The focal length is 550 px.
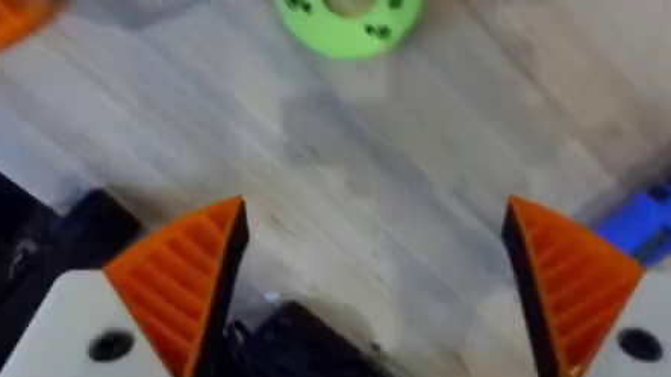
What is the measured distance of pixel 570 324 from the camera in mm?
124

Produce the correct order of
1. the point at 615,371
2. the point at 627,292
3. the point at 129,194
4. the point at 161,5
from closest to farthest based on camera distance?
1. the point at 615,371
2. the point at 627,292
3. the point at 161,5
4. the point at 129,194

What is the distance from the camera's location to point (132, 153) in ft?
1.36

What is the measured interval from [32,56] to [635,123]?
0.42 metres

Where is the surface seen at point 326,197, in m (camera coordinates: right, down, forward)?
(-0.007, 0.007, 0.420)

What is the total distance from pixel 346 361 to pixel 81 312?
359 mm

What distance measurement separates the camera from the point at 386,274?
44.3 cm

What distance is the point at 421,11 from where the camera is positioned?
365mm

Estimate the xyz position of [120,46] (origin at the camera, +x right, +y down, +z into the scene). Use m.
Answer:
(-0.145, -0.096, 0.385)

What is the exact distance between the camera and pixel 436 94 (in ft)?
1.26

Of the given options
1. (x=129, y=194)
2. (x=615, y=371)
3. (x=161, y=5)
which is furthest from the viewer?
(x=129, y=194)

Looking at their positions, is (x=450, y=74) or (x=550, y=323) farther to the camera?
(x=450, y=74)

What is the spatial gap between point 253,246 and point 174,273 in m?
0.30

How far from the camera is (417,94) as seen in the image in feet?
1.27

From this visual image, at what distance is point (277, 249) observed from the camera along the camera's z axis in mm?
438

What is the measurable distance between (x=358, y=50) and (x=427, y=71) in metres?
0.06

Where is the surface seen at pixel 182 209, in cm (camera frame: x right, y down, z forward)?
(-11.7, 1.6, 43.0)

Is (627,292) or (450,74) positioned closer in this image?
(627,292)

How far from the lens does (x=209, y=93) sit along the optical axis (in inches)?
15.49

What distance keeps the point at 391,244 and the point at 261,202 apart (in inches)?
4.17

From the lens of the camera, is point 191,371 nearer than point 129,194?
Yes

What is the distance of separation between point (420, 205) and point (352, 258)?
0.07 metres

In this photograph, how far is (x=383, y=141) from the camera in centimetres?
40.0
